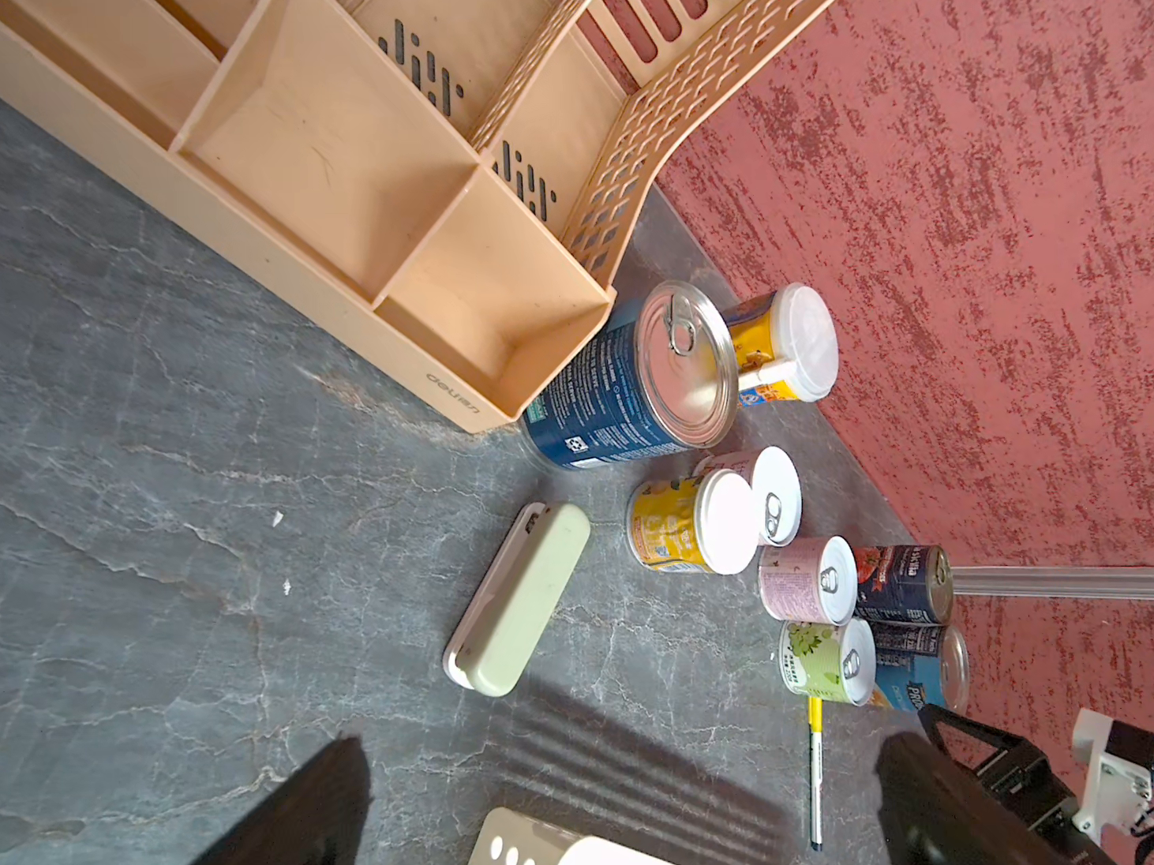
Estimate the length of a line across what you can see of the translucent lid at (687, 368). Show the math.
Physical size ≈ 8.5 cm
Edge pixels: (687, 283), (687, 445)
Size in pixels = 445 - 283 = 162 px
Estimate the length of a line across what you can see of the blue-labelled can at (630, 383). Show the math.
Physical size ≈ 7.2 cm
Edge pixels: (593, 338), (685, 450)
Size in pixels = √((685 - 593)² + (450 - 338)²) = 145 px
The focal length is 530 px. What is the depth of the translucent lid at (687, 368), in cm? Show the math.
Depth = focal length × physical size / size in pixels = 530 × 8.5 / 162 = 27.8 cm
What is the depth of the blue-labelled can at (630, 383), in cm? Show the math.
Depth = focal length × physical size / size in pixels = 530 × 7.2 / 145 = 26.3 cm
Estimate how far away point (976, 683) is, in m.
0.829
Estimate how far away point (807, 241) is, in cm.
50.3
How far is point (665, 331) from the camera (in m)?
0.281
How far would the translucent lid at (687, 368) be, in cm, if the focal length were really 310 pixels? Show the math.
Depth = focal length × physical size / size in pixels = 310 × 8.5 / 162 = 16.3 cm
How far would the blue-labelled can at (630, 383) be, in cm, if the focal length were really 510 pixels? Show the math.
Depth = focal length × physical size / size in pixels = 510 × 7.2 / 145 = 25.3 cm
